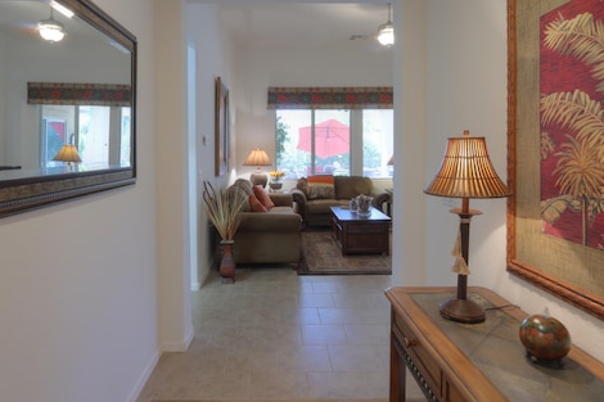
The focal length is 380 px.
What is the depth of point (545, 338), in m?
1.062
